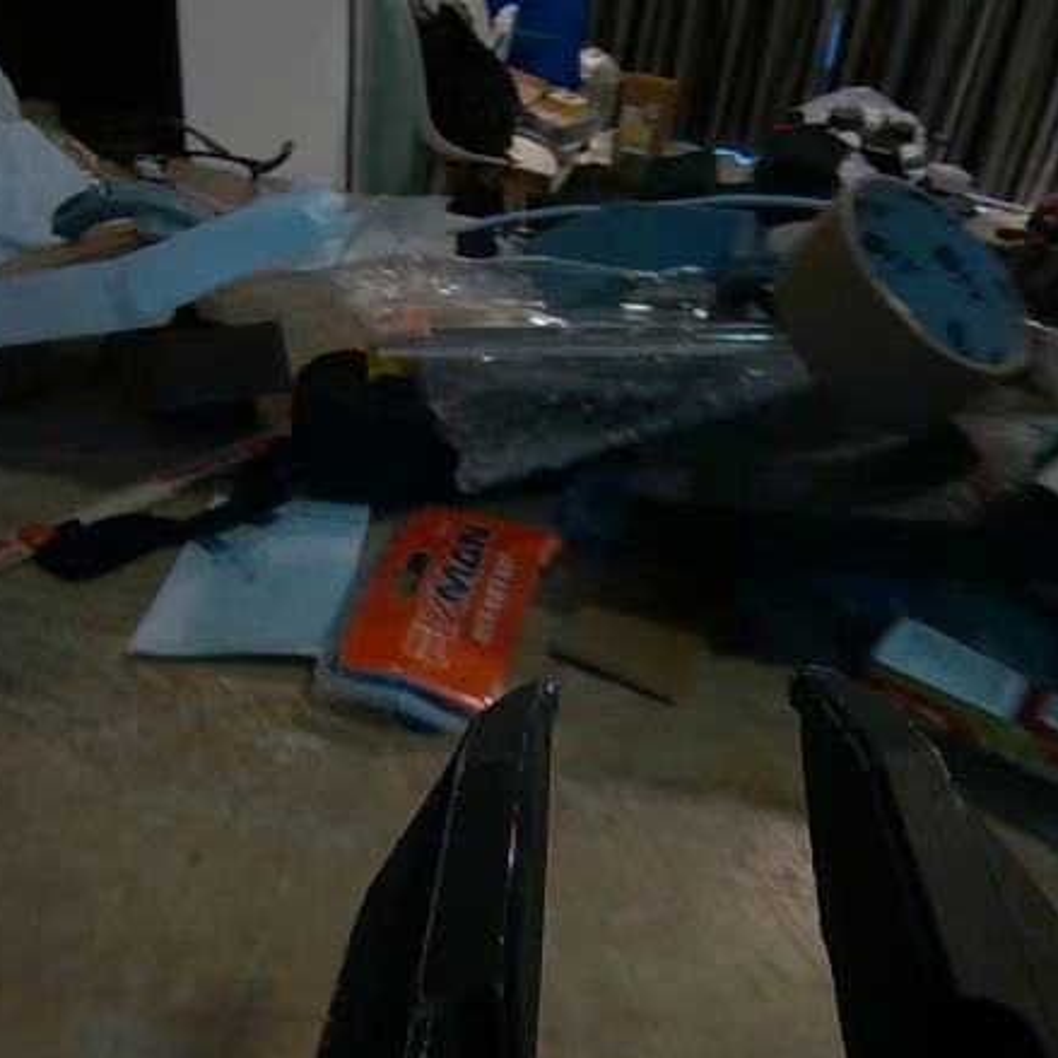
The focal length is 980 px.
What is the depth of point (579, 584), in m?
0.291
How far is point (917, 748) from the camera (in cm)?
8.7
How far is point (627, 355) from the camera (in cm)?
29.9
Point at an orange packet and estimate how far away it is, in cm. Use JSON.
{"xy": [444, 610], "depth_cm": 26.5}
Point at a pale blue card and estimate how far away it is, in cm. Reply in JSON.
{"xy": [261, 582], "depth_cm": 27.2}
